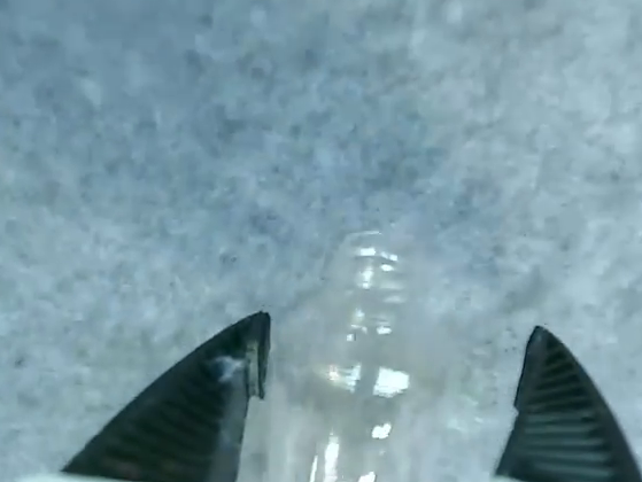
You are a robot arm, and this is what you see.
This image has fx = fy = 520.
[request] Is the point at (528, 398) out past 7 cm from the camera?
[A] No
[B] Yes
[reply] B
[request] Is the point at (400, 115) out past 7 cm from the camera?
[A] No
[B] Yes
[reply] B
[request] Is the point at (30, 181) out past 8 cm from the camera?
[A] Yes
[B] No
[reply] A
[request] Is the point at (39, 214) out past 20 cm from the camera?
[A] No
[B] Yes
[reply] A
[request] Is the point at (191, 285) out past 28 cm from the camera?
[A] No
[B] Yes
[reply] A
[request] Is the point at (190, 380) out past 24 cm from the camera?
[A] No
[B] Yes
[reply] A
